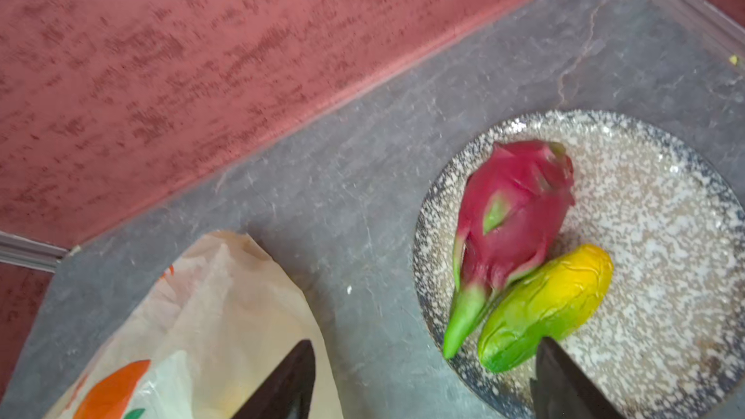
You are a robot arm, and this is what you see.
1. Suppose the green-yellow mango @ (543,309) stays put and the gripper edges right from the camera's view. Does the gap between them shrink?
yes
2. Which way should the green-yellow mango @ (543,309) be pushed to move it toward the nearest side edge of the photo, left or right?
right
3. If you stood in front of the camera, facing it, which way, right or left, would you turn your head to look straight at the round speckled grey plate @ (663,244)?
left
